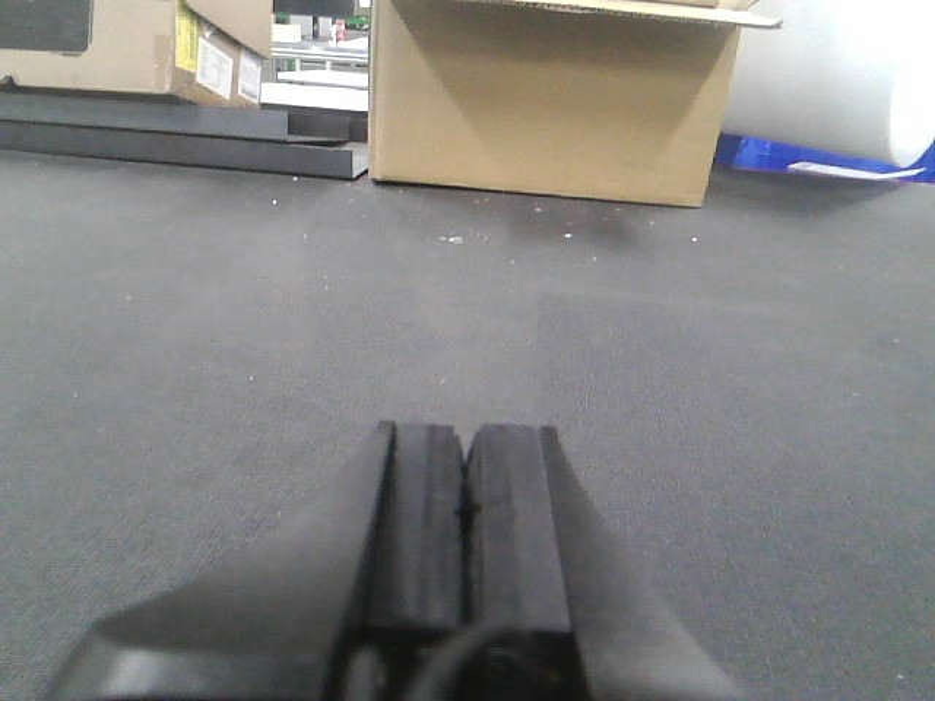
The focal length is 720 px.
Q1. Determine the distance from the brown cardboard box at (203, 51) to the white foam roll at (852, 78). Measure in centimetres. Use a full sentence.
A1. Between the brown cardboard box at (203, 51) and the white foam roll at (852, 78), the distance is 85.8 cm.

